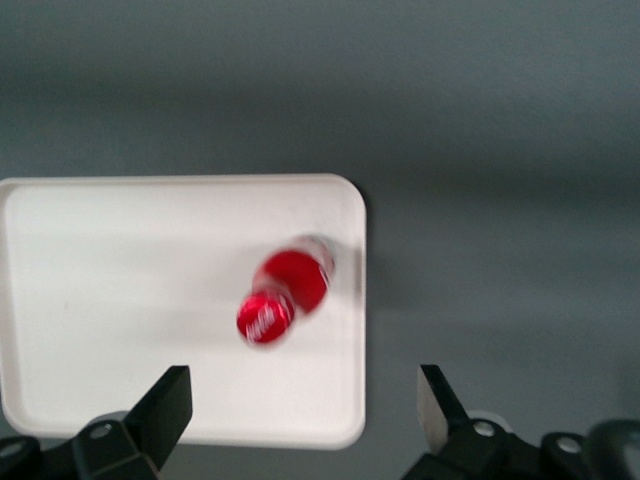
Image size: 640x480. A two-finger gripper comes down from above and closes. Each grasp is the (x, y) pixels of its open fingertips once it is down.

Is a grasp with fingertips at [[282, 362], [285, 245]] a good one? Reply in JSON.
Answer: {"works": true}

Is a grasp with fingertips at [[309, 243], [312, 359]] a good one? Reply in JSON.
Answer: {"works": false, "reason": "slips"}

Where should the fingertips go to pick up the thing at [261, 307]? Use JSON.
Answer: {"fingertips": [[245, 268], [319, 318]]}

